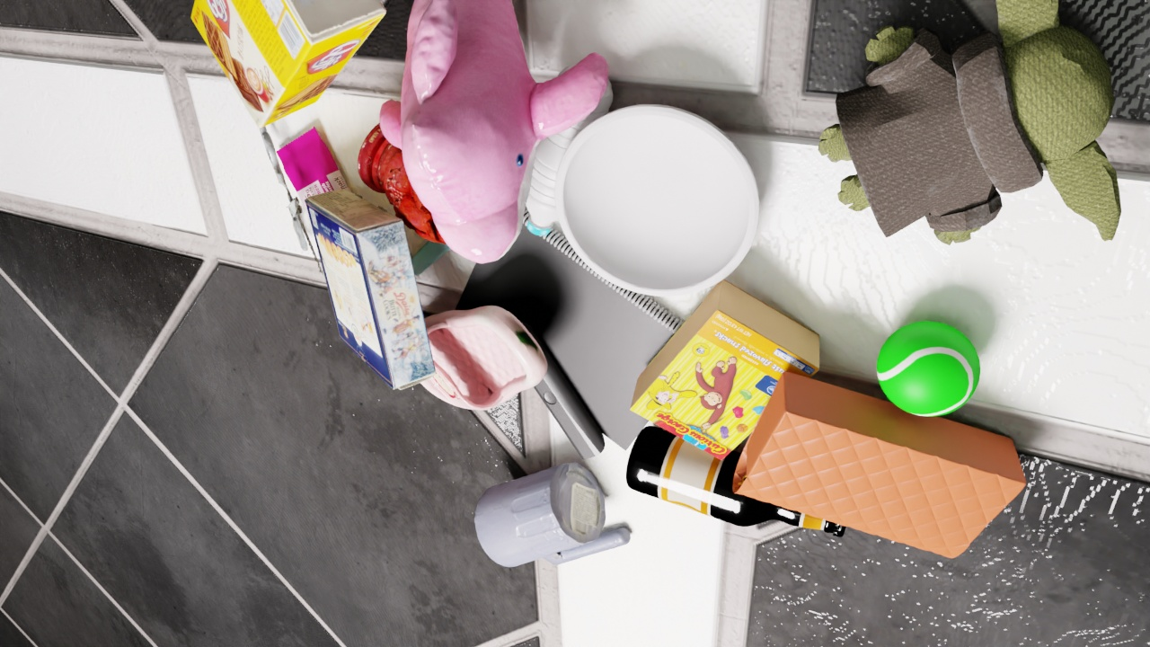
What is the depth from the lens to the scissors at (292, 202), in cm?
77.0
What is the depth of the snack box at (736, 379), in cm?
64.6
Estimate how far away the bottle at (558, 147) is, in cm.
63.4
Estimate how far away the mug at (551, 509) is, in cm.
81.9
